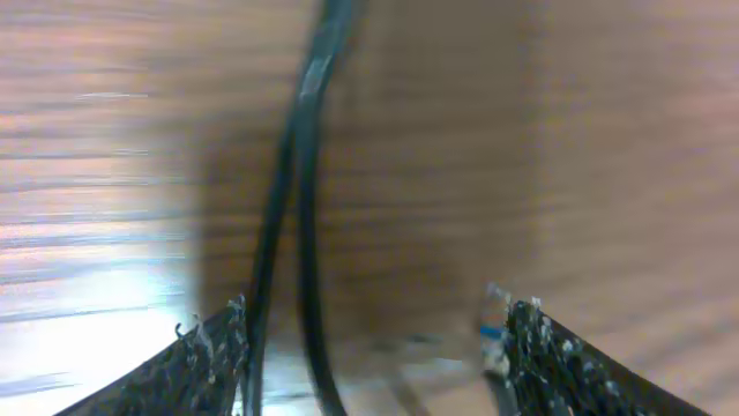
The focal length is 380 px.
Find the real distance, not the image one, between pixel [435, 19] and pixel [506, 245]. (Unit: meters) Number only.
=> 0.069
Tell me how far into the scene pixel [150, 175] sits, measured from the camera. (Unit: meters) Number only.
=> 0.093
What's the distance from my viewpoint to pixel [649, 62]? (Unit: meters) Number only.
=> 0.119
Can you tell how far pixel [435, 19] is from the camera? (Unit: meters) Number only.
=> 0.104
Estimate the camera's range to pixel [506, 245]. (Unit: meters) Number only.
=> 0.114
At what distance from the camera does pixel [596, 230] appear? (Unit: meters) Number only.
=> 0.120
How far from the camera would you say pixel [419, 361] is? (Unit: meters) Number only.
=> 0.111
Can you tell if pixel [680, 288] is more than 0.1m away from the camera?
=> yes
